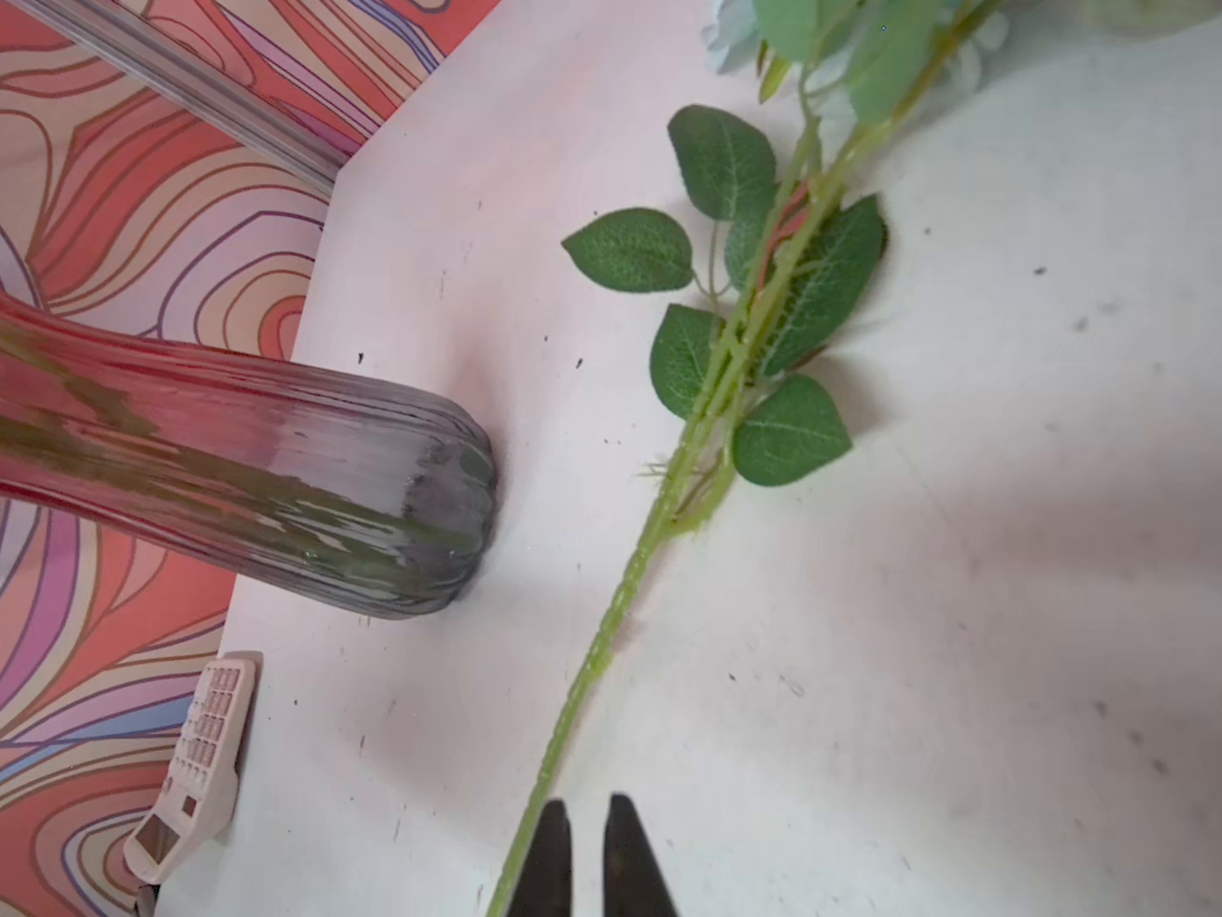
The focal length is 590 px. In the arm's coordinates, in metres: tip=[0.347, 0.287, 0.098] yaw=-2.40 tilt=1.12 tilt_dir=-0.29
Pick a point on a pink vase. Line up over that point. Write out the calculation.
Pink vase: pixel (315, 478)
Spot straight below the gripper: (811, 804)
Gap right in the image ≈ -0.139 m
Gap up in the image ≈ 0.106 m
Image right, in the arm's axes = (cos(yaw), sin(yaw)) = (cos(-2.40), sin(-2.40)) = (-0.737, -0.675)
Image up, in the arm's axes = (-sin(yaw), cos(yaw)) = (0.675, -0.737)
Move = gap right * image right + gap up * image up = -0.139 * (-0.737, -0.675) + 0.106 * (0.675, -0.737) = (0.174, 0.016) m
New position = tip + move = (0.347, 0.287) + (0.174, 0.016) = (0.521, 0.303) m
Length of the move = sqrt(0.174^2 + 0.016^2) = 0.175 m
Lined up before moving (within 0.02 m)? 0.175 >= 0.02, so no
